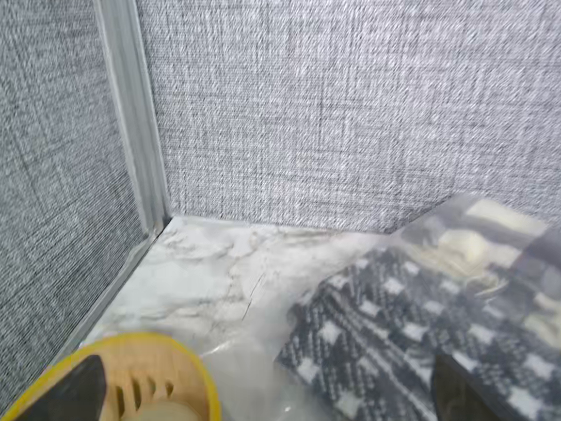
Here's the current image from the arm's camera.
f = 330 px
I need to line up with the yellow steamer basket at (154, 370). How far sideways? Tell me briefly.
Approximately 3.2 in left.

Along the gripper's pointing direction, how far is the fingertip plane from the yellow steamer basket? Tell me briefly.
4.3 in in the pointing direction.

